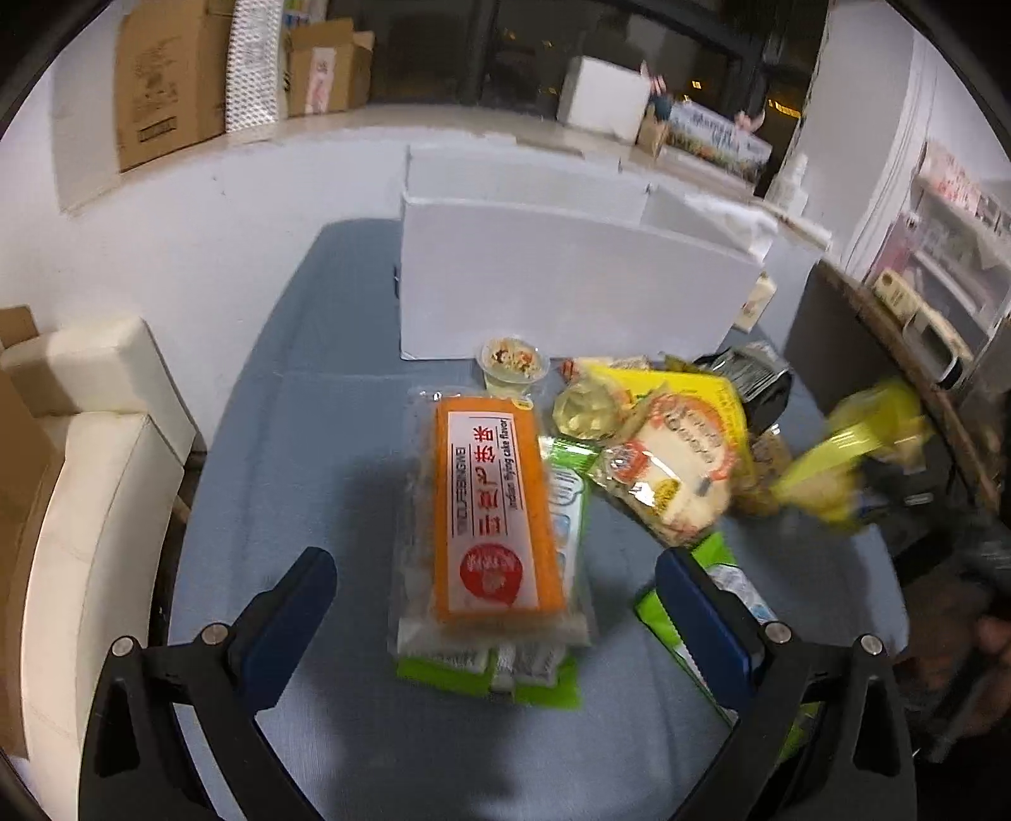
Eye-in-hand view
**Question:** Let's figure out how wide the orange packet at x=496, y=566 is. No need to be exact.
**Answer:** 0.05 meters.

